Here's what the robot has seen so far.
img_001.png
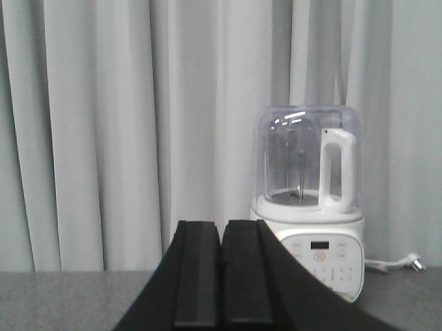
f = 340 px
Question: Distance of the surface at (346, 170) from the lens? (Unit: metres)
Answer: 0.595 m

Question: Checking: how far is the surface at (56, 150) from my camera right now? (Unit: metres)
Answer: 0.726 m

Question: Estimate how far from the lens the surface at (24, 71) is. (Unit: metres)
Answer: 0.710 m

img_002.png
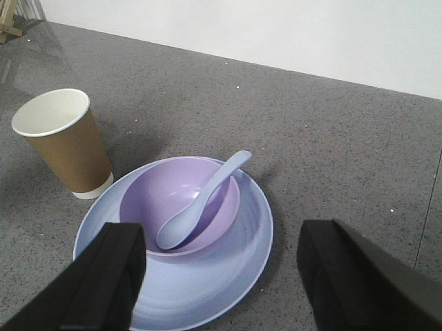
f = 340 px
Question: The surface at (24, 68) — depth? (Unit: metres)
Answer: 0.775 m

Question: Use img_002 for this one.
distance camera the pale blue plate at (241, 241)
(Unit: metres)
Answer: 0.391 m

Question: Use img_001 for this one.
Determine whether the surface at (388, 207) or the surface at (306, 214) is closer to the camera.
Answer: The surface at (306, 214)

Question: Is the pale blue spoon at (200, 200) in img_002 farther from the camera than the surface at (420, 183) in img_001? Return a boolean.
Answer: False

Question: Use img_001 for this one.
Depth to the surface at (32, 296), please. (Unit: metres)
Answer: 0.670 m

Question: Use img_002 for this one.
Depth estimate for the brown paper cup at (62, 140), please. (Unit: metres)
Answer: 0.391 m

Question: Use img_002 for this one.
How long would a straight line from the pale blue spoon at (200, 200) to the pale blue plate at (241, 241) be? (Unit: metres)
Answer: 0.067 m

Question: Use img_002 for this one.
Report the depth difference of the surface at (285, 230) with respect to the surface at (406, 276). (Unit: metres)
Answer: 0.325 m

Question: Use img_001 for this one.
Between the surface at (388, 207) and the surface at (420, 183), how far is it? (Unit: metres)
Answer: 0.087 m

